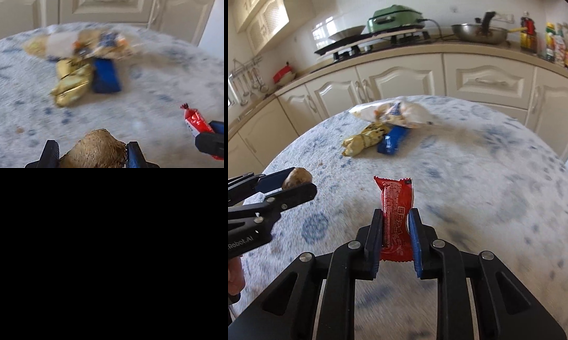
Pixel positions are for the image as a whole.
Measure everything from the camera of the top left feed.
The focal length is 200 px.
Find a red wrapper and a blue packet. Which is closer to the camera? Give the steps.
Red wrapper: pixel (194, 121), depth ≈ 16.0 cm
Blue packet: pixel (106, 78), depth ≈ 23.5 cm
Compare the depths: 16.0 < 23.5
Closer to the camera: red wrapper
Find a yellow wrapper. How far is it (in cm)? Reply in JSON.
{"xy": [73, 87], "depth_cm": 20.6}
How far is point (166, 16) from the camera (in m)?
0.852
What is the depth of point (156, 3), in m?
0.786
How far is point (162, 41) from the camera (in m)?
0.344
